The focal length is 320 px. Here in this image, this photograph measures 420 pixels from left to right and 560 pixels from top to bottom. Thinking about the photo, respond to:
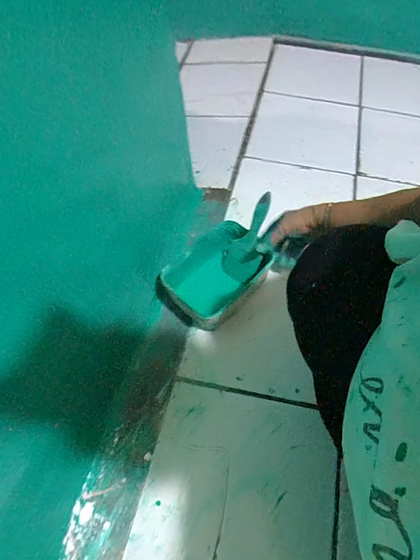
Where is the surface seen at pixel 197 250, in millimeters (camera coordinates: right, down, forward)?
(-23, -58, 696)

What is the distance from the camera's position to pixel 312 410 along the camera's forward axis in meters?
0.54

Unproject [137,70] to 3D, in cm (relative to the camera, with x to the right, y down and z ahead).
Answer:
(-11.5, -34.3, 57.5)

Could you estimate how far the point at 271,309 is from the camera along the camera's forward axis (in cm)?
63.1

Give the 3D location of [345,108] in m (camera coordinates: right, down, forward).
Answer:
(0.439, -0.541, 1.032)

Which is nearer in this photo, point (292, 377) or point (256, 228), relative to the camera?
point (292, 377)

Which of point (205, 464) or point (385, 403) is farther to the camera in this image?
point (205, 464)

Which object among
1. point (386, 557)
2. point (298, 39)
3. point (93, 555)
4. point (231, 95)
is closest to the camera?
point (386, 557)

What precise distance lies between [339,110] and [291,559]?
115.6 cm

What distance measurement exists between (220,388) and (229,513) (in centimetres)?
19.4

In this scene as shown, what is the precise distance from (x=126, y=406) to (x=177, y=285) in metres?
0.25

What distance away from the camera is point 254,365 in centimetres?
59.5

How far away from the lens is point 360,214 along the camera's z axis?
491 millimetres

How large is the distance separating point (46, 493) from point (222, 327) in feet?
1.24

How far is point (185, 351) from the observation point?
62.4cm

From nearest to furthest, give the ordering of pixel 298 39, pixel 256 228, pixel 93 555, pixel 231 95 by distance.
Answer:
pixel 93 555 < pixel 256 228 < pixel 231 95 < pixel 298 39

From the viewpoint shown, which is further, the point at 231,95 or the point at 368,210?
the point at 231,95

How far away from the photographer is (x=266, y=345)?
0.61 metres

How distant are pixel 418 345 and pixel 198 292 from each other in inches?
20.44

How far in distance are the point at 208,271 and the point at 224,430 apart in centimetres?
31.7

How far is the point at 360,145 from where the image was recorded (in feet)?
3.45

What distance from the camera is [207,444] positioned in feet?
1.75

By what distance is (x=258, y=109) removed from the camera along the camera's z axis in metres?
1.10
